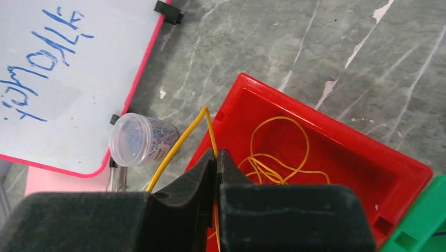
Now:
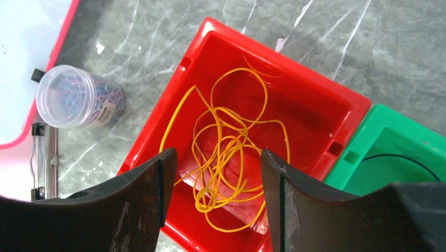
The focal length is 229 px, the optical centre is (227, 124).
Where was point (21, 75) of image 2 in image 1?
[104, 119]
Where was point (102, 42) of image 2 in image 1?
[164, 88]
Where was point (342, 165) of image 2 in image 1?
[393, 248]
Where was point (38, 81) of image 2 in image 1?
[113, 124]
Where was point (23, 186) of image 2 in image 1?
hidden
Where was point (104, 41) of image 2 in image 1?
[166, 87]
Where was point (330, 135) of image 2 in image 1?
[376, 206]
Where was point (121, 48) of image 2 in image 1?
[178, 94]
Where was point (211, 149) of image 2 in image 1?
hidden
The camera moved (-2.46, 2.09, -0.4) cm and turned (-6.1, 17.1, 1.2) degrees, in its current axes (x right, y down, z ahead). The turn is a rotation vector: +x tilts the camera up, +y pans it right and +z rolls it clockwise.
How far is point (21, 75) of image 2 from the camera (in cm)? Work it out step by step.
Same point in image 1: (104, 119)
Lens distortion: small
With the camera's turn undone = (104, 119) rotated by (6.1, -17.1, -1.2) degrees = (-7, 94)
Disparity in x = -7 − 21 = -28 px
Pixels from centre = -7 − 227 = -234 px
Depth = (focal length × move right − pixels from centre × move ahead) / disparity = (229 × (-2.46) − (-234) × (-0.4)) / (-28) = (-563.34 − 93.6) / (-28) = -656.94 / (-28) = 23.5 cm
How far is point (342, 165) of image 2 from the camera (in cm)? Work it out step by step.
Same point in image 1: (393, 248)
Lens distortion: small
With the camera's turn undone = (393, 248) rotated by (6.1, -17.1, -1.2) degrees = (302, 201)
Disparity in x = 302 − 342 = -40 px
Pixels from centre = 302 − 227 = 75 px
Depth = (focal length × move right − pixels from centre × move ahead) / disparity = (229 × (-2.46) − 75 × (-0.4)) / (-40) = (-563.34 − (-30)) / (-40) = -533.34 / (-40) = 13.3 cm
